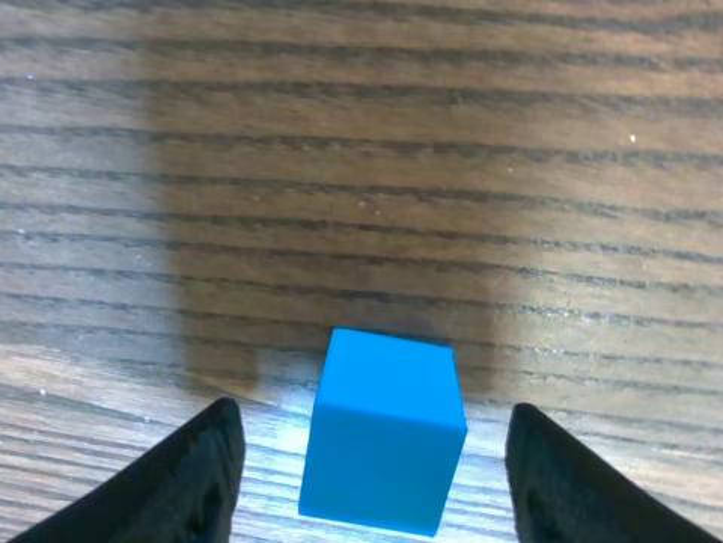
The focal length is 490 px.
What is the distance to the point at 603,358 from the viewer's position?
0.104 metres

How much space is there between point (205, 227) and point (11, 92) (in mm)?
43

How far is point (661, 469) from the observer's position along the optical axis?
113 millimetres

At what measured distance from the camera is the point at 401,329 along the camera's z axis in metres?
0.104

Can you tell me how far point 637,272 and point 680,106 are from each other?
0.105 feet

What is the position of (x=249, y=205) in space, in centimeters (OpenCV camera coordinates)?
(-2.2, -1.3, 9.8)

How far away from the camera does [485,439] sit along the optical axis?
0.371ft

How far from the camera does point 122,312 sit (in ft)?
0.350

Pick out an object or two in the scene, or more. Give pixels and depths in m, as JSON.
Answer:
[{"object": "blue cube", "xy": [386, 430], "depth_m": 0.082}]

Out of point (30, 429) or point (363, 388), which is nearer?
point (363, 388)

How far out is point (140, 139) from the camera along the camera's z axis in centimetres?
9.5

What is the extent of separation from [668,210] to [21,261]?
0.132m

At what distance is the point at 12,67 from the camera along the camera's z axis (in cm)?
9.2

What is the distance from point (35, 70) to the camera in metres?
0.092

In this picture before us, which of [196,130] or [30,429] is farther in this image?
[30,429]

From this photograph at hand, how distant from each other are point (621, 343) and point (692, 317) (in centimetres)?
1.5

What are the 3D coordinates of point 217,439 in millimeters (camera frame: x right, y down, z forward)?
(-27, 32, 93)
